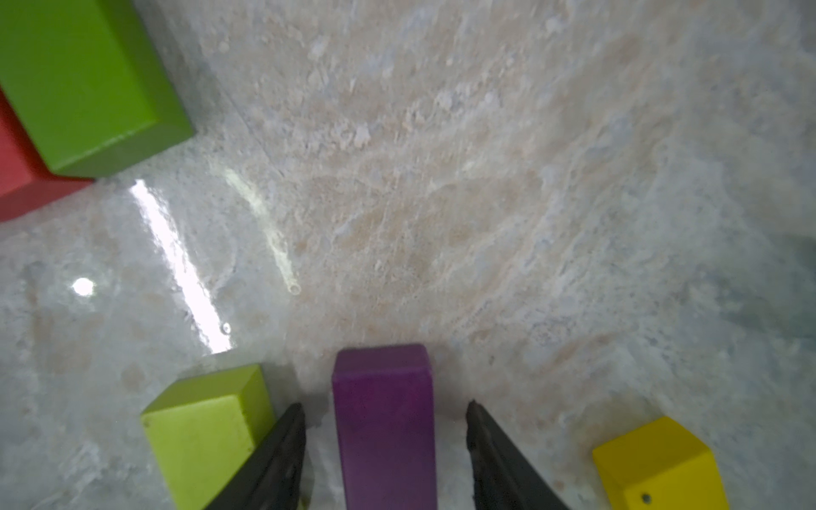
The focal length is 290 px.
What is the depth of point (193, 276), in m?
0.088
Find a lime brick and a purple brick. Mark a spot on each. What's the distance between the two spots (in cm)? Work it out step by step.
Lime brick: pixel (86, 86), depth ≈ 6.4 cm
Purple brick: pixel (381, 379), depth ≈ 7.9 cm
Difference in the image plane ≈ 9.4 cm
Depth difference = 7.9 − 6.4 = 1.5 cm
Distance = √(difference in the image plane² + depth difference²) = √(9.4² + 1.5²) = 9.5 cm
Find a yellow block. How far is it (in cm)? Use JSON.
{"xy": [655, 466], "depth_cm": 9.3}
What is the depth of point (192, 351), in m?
0.093
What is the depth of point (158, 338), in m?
0.091
